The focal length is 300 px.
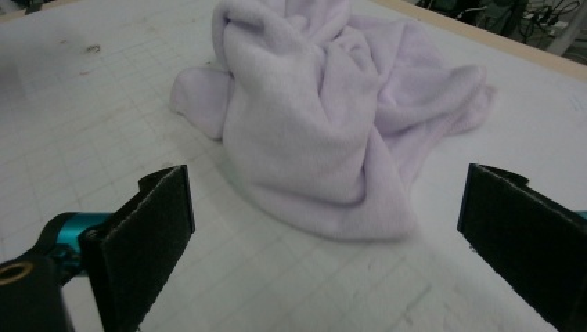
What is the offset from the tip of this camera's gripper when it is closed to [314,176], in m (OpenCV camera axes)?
(0.004, 0.000, 0.067)

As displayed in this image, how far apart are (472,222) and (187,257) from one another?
154mm

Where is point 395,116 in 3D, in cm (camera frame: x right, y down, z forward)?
(8.0, -3.8, 23.5)

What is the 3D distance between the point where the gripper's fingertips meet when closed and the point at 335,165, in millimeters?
66

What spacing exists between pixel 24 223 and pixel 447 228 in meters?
0.281

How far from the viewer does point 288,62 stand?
18.5 centimetres

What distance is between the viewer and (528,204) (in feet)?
0.231

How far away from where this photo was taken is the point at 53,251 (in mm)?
65

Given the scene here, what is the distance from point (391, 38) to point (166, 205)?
26.0cm

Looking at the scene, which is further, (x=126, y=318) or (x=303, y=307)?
(x=303, y=307)

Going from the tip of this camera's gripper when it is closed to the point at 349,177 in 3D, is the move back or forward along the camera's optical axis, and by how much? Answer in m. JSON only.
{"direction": "forward", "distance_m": 0.067}

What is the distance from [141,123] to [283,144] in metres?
0.155

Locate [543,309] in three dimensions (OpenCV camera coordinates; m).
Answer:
(0.057, 0.032, 0.068)

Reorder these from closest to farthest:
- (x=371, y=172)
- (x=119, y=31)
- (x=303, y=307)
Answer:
(x=303, y=307)
(x=371, y=172)
(x=119, y=31)

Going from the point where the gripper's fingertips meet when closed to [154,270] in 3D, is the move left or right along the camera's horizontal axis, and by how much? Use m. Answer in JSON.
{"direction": "left", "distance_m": 0.042}

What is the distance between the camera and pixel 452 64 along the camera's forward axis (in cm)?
30.8

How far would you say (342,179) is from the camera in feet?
0.586

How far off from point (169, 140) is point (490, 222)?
23.2cm

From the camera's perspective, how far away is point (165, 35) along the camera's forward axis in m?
0.373

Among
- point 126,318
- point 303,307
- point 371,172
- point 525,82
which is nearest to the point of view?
point 126,318

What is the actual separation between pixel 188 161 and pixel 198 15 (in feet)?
0.881

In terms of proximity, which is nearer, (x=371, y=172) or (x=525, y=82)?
(x=371, y=172)

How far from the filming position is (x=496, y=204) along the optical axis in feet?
0.262

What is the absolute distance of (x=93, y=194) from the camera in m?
0.216

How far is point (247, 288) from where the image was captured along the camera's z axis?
0.169 meters

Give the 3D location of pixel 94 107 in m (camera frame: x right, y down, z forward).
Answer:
(-0.188, -0.056, 0.284)

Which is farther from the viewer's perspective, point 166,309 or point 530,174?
point 530,174
